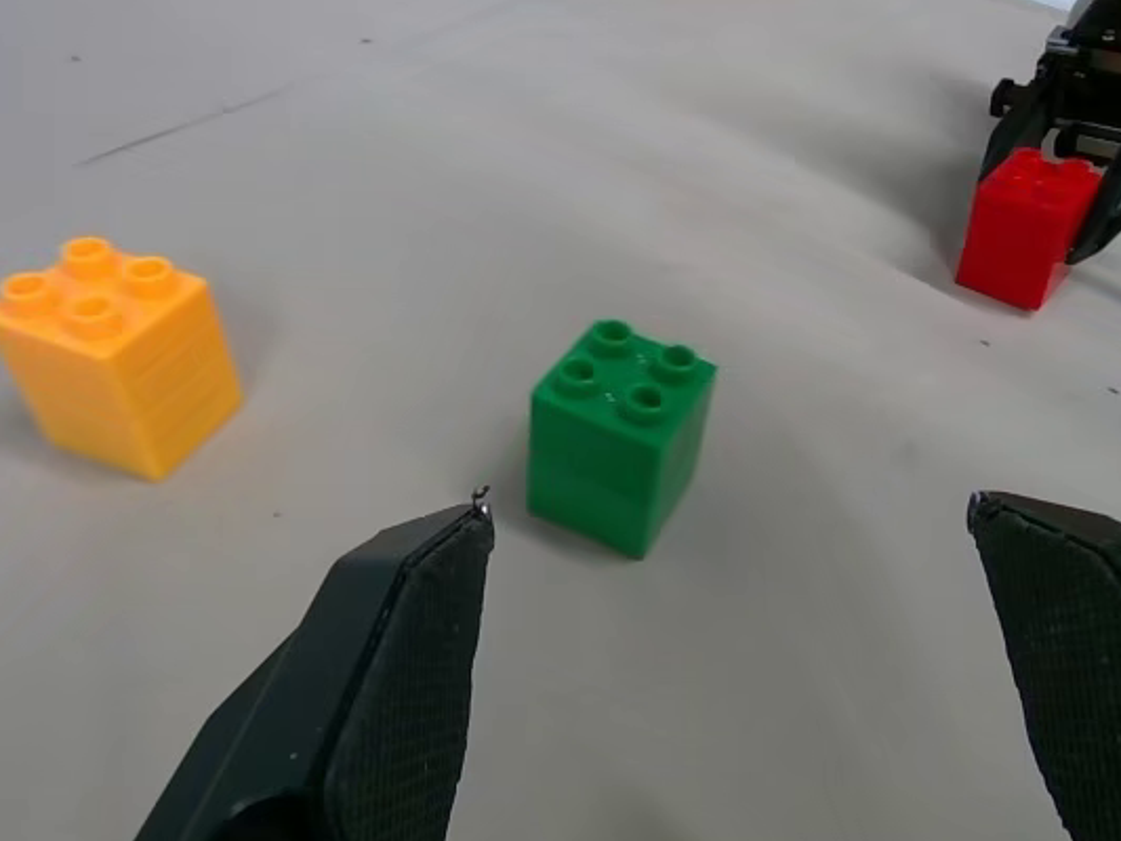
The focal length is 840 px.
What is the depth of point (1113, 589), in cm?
7.2
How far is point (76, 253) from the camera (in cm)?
17.4
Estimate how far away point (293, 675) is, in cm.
6.4
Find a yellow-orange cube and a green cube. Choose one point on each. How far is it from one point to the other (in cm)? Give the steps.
Yellow-orange cube: pixel (110, 345), depth ≈ 16.4 cm
Green cube: pixel (621, 408), depth ≈ 16.9 cm
Offset across the image ≈ 10.3 cm
Depth offset = 16.9 - 16.4 = 0.5 cm
Straight-line distance = √(offset across the image² + depth offset²) = √(10.3² + 0.5²) = 10.3 cm
